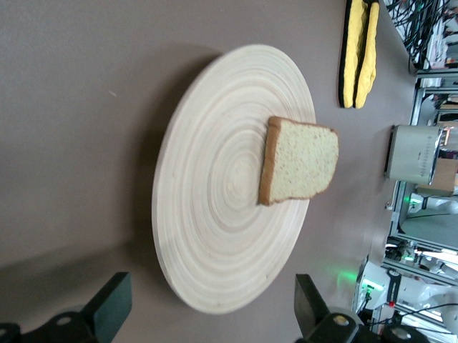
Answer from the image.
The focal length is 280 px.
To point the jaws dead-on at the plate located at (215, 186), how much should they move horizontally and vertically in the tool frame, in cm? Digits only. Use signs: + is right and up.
(-0.7, 3.8)

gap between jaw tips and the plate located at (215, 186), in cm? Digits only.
14.4

